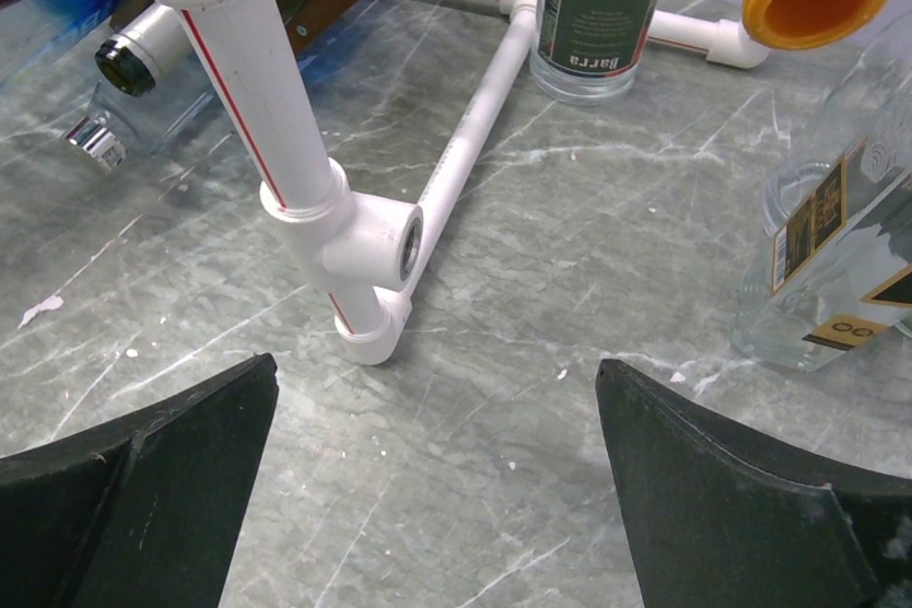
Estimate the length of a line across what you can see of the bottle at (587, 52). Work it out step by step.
True size ≈ 8.7 cm
Edge pixels: (531, 52), (641, 52)
Apparent size = 641 − 531 = 110 px
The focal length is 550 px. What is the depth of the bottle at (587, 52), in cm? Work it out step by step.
Depth = focal length × true size / apparent size = 550 × 8.7 / 110 = 43.5 cm
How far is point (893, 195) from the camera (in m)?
0.23
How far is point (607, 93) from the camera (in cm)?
45.6
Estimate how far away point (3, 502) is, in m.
0.06
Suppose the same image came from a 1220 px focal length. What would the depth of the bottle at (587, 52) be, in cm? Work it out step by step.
Depth = focal length × true size / apparent size = 1220 × 8.7 / 110 = 96.5 cm
